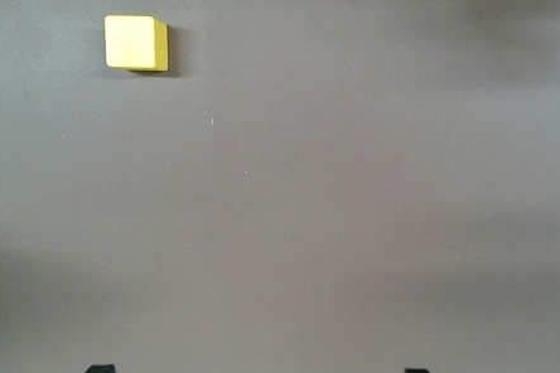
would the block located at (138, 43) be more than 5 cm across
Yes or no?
yes
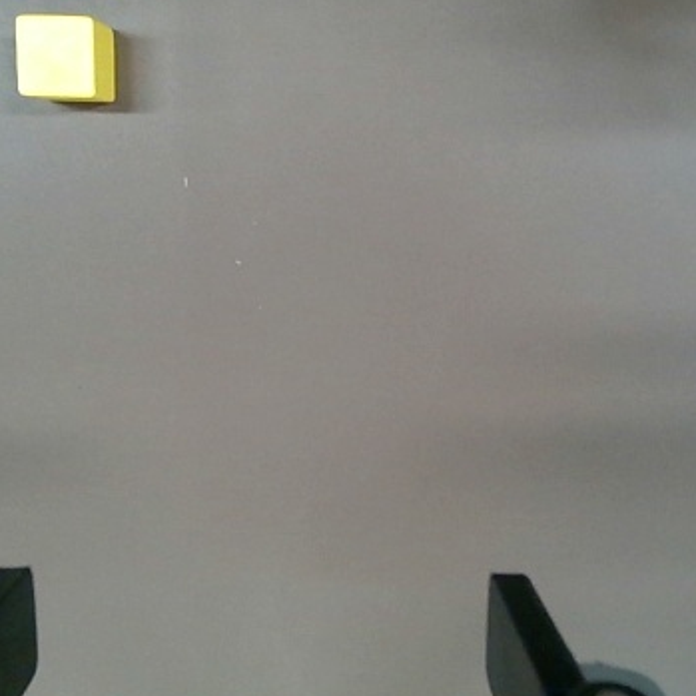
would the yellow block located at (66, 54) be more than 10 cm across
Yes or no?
no
